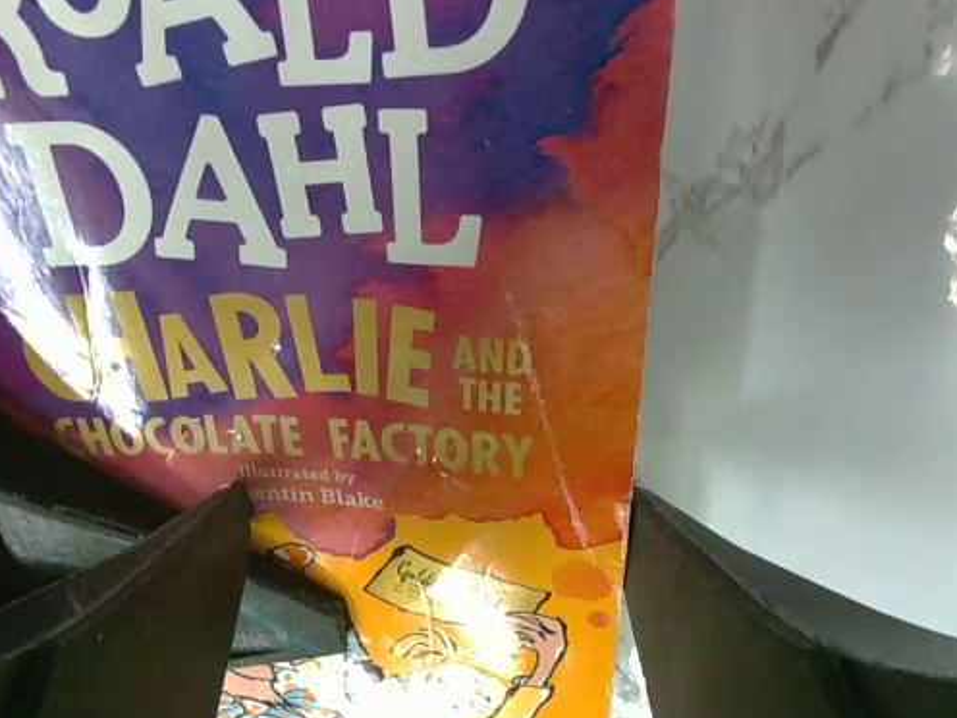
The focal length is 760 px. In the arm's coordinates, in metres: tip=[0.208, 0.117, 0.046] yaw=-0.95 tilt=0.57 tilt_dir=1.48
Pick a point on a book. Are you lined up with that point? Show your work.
Book: pixel (282, 215)
Spot straight below the gripper: (430, 506)
Gap right in the image ≈ -0.018 m
Gap up in the image ≈ 0.059 m
Image right, in the arm's axes = (cos(yaw), sin(yaw)) = (cos(-0.95), sin(-0.95)) = (0.582, -0.813)
Image up, in the arm's axes = (-sin(yaw), cos(yaw)) = (0.813, 0.582)
Move = gap right · image right + gap up · image up = -0.018 · (0.582, -0.813) + 0.059 · (0.813, 0.582) = (0.037, 0.049) m
New position = tip + move = (0.208, 0.117) + (0.037, 0.049) = (0.245, 0.166) m
Distance to move = √(0.037² + 0.049²) = 0.061 m
Lined up (within 0.02 m)? 0.061 ≥ 0.02, so no
